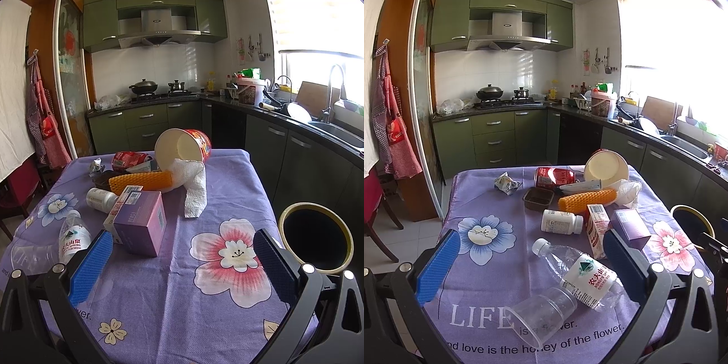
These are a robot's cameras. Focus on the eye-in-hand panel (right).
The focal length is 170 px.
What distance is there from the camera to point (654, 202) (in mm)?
464

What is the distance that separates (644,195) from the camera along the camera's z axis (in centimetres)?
49.6

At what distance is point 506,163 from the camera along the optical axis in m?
1.954

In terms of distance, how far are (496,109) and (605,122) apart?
108.1 cm

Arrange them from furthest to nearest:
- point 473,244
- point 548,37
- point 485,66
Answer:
1. point 485,66
2. point 548,37
3. point 473,244

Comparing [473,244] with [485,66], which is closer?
[473,244]

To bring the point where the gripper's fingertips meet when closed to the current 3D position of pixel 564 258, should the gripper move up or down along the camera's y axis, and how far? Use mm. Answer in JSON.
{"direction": "down", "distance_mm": 82}

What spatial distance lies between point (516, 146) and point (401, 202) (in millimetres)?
1489

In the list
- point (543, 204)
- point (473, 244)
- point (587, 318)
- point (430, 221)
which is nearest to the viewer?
point (587, 318)

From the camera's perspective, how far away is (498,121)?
1.676 metres

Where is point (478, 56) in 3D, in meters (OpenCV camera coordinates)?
(-0.804, -1.592, 1.619)

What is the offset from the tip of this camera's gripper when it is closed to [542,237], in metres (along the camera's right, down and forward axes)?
(0.005, 0.079, 0.219)

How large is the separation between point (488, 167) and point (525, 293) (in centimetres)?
178.5

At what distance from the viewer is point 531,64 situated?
197.6cm

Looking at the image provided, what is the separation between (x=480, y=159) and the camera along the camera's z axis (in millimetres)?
1782

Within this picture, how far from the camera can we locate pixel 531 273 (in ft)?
0.887

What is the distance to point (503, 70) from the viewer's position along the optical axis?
1865 mm

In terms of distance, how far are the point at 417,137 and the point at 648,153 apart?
1491 millimetres

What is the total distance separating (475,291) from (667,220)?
496 millimetres

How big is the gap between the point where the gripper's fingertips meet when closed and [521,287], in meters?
0.182

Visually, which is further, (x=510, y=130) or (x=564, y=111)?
(x=510, y=130)

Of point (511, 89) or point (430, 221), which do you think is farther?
point (511, 89)

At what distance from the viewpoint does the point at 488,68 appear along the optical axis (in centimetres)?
176.1

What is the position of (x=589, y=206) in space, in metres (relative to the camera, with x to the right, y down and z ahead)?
(0.096, 0.051, 0.362)

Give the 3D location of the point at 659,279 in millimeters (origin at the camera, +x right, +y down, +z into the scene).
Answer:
(52, 43, 56)

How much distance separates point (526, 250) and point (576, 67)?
230.5 cm

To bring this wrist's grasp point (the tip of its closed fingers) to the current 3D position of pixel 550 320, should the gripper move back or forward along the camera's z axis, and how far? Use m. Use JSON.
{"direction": "forward", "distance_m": 0.030}
